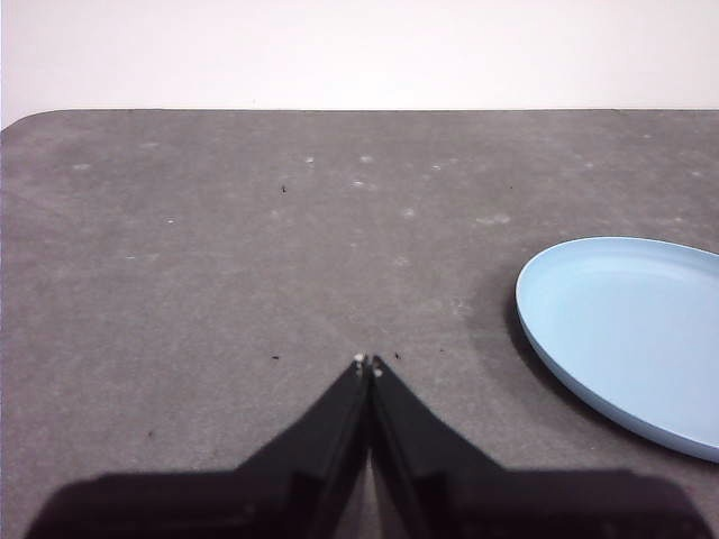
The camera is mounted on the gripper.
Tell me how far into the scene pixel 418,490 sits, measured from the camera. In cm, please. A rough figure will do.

It's roughly 7 cm from the lens.

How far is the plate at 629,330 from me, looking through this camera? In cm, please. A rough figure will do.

33 cm, roughly.

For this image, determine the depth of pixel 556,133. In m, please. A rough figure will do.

That's 0.69 m.

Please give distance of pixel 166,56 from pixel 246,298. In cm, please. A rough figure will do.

Estimated: 49 cm.

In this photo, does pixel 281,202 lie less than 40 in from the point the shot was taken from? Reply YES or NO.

YES

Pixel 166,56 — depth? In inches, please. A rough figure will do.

27 in from the camera.

